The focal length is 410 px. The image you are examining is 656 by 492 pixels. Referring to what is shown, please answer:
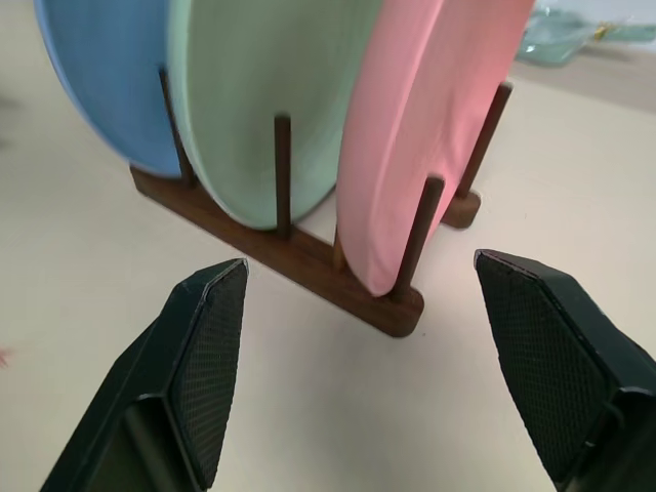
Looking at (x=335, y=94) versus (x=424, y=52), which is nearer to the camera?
(x=424, y=52)

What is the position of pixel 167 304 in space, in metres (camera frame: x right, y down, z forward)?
(-0.028, 0.011, 0.072)

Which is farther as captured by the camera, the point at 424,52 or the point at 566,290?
the point at 424,52

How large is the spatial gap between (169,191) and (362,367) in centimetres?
16.5

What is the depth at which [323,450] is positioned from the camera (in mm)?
172

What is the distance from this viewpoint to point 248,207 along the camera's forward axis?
21.7 cm

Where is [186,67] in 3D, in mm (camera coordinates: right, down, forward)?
(-46, -61, 136)

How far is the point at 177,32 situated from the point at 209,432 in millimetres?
122

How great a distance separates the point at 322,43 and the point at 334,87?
0.102 feet

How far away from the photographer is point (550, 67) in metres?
0.46

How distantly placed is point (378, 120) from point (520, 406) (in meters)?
0.08

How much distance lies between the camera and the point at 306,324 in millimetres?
220

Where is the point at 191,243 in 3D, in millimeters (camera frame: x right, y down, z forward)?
(-82, -1, 253)

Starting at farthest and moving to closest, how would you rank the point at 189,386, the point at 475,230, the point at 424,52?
the point at 475,230, the point at 424,52, the point at 189,386

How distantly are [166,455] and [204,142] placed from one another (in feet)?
0.43

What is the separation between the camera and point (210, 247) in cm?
25.3

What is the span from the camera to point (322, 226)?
10.51 inches

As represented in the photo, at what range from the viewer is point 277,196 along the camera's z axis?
21.7 cm

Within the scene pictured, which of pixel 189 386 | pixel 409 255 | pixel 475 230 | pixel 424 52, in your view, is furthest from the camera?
pixel 475 230

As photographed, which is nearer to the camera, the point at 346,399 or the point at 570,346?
the point at 570,346

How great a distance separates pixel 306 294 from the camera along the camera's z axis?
23.4 centimetres

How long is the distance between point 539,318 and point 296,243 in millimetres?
175

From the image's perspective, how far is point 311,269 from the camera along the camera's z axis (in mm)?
229
